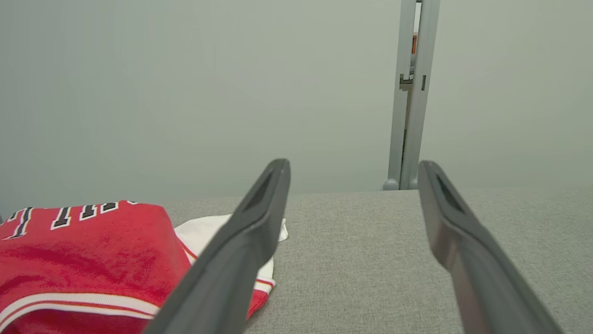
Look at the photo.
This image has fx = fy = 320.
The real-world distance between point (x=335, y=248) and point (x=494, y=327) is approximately 301 millimeters.
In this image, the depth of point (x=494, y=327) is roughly 54 millimeters.
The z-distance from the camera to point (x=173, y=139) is 758 millimeters.
